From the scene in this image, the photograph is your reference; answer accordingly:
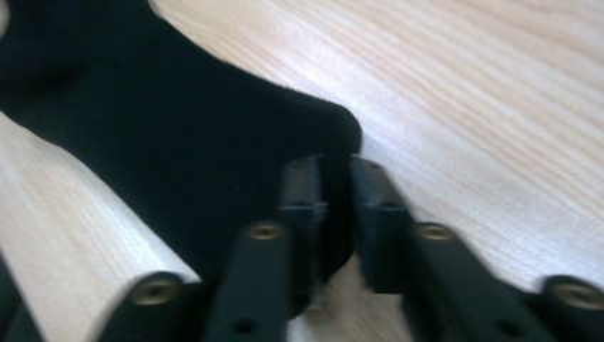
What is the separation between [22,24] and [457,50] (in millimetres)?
246

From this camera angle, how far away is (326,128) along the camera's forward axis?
0.121 metres

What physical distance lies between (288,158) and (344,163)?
0.022m

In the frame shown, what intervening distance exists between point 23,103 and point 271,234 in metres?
0.176

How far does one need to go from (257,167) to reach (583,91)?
0.141 metres

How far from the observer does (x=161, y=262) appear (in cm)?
10.7

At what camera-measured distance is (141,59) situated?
16.9 cm

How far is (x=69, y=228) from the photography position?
0.451 ft

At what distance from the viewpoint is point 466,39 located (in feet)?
0.492

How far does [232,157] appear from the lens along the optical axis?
0.125 m

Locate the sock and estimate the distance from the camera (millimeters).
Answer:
[141, 128], 144 millimeters

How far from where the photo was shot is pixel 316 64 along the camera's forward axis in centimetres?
15.6

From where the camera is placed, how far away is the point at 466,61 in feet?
0.475

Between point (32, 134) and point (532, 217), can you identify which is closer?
point (532, 217)

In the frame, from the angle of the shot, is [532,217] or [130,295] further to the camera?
[532,217]

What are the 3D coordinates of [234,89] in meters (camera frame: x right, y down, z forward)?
(-0.032, -0.039, 0.148)

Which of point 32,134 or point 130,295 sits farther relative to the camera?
point 32,134

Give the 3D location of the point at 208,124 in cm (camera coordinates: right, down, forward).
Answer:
(-4.1, -2.0, 13.8)
